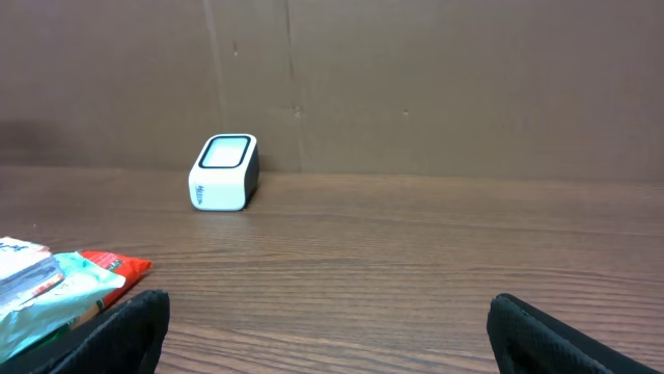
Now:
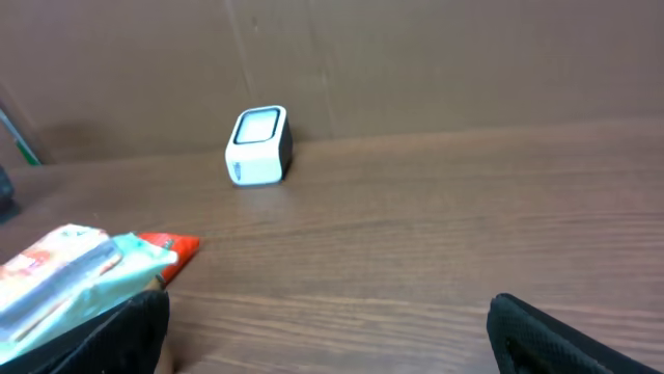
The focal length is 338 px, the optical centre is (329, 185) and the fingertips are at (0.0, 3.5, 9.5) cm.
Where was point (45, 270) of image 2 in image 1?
out of view
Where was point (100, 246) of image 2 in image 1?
[39, 264]
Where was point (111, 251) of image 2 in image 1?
[51, 271]
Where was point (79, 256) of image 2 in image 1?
[13, 273]
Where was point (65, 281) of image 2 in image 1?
out of view
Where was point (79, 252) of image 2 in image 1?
[14, 269]
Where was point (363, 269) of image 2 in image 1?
[318, 307]
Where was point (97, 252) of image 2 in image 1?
[34, 271]
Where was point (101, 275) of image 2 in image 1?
[34, 297]
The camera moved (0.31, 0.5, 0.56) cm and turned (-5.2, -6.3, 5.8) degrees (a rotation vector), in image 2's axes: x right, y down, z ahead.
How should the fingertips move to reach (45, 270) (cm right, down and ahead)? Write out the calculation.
Match in image 1: out of view, so can't triangulate
Depth by eye ≈ 21.1 cm
Right of the camera ≈ -18.0 cm
Down from the camera ≈ 5.4 cm
Offset = (right, down, depth) − fingertips = (-18.0, 5.4, 21.1) − (0.0, 3.5, 9.5) = (-18.0, 1.9, 11.6) cm
If I closed now, would that point be between the fingertips? no
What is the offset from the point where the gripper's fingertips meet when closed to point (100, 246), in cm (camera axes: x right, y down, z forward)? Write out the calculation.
Match in image 1: (39, 264)
Lens distortion: small
With the camera's turn undone = (39, 264) rotated by (5.2, 6.3, -5.8) degrees = (110, 251)
Shift in x = 110 − 100 = 10 px
Pixels from centre = 110 − 329 = -219 px
Depth = (focal length × move right − pixels from centre × move ahead) ÷ shift = (338 × 0.31 − (-219) × 0.56) ÷ 10 = (104.78 − (-122.64)) ÷ 10 = 227.42 ÷ 10 = 22.7 cm
Right of the camera ≈ -15.5 cm
Down from the camera ≈ 4.2 cm
Offset = (right, down, depth) − fingertips = (-15.5, 4.2, 22.7) − (0.0, 3.5, 9.5) = (-15.5, 0.7, 13.2) cm
If I closed now, would that point be between the fingertips? no
